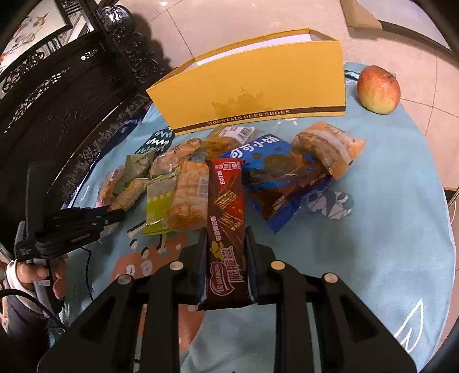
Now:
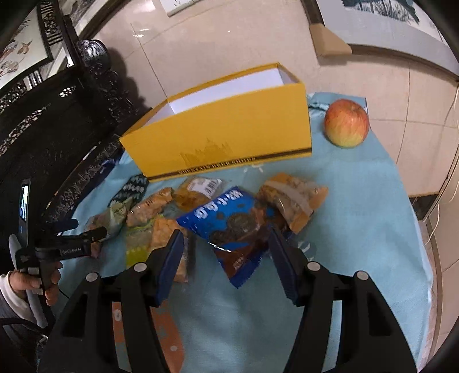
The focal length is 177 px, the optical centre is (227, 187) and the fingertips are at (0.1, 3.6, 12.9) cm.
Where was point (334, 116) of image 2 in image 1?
[368, 78]
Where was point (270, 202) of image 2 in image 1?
[309, 148]
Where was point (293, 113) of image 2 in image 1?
[328, 67]
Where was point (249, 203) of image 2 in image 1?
[286, 147]
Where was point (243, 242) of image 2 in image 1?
[284, 180]
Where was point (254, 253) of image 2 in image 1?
[293, 195]
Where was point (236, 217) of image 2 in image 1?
[273, 158]
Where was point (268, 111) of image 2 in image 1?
[305, 63]
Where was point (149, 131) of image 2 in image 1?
[179, 79]
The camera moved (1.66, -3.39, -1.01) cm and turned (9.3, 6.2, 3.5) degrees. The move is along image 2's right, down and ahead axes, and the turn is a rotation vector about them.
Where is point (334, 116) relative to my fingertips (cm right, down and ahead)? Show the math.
Match in image 1: (368, 78)
Lens distortion: too large to triangulate
Estimated depth ≈ 21.2 cm
Right of the camera ≈ 15.9 cm
Down from the camera ≈ -10.6 cm
From the fingertips = (right, down, depth) − fingertips = (15.9, -10.6, 21.2) − (0.1, 3.6, 12.9) = (15.8, -14.2, 8.3) cm
Between the fingers? no
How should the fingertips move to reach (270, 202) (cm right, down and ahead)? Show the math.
Match in image 1: (309, 148)
Lens distortion: too large to triangulate
Estimated depth ≈ 19.3 cm
Right of the camera ≈ 4.9 cm
Down from the camera ≈ 1.6 cm
From the fingertips = (right, down, depth) − fingertips = (4.9, 1.6, 19.3) − (0.1, 3.6, 12.9) = (4.8, -2.0, 6.4) cm
Between the fingers? no
